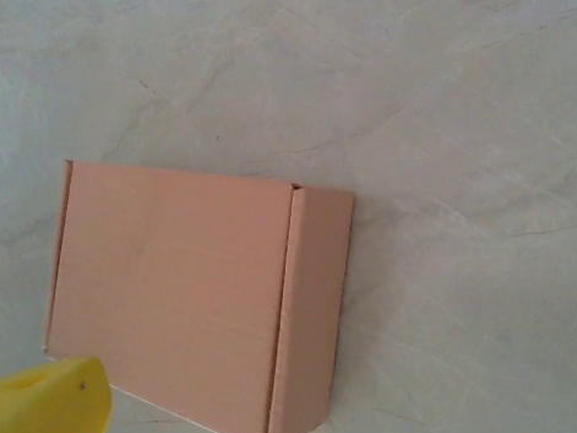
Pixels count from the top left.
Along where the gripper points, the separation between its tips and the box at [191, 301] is 92 millimetres.
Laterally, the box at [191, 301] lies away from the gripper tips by 63 millimetres left.
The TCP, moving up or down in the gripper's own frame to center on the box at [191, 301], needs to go 54 millimetres down.
